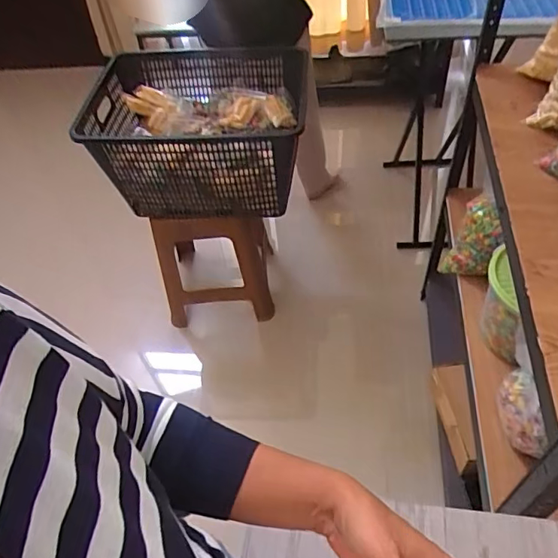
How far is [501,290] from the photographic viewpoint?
985 mm

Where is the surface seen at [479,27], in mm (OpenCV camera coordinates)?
(432, -543, 1088)

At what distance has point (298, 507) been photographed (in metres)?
0.42

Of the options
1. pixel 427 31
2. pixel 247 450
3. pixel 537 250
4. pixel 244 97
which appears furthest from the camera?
pixel 244 97

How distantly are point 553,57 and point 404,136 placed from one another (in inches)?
42.55

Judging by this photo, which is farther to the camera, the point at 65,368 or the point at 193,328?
the point at 193,328

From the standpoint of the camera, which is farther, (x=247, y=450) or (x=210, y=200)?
(x=210, y=200)

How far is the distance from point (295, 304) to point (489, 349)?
2.744 feet

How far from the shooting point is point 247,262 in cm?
151.9

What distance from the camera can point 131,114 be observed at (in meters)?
1.36

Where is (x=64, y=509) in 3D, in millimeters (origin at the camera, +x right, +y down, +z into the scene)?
(-100, 108, 236)

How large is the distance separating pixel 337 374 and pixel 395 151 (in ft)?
3.25

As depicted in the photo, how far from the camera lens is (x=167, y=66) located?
143.2cm

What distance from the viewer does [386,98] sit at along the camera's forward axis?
2.23 meters

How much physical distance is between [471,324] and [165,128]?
935mm

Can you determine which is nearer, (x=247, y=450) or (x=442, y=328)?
(x=247, y=450)

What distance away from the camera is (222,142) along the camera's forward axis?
3.718ft

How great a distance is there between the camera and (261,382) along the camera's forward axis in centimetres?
185.2

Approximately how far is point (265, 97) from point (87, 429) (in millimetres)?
1236

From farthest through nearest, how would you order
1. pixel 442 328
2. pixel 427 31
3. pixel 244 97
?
pixel 442 328 → pixel 244 97 → pixel 427 31

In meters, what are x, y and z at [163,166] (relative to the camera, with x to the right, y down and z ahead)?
(-0.280, -0.272, 1.221)

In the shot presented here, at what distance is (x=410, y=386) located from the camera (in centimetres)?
208.0

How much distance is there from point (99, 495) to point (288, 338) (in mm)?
1603
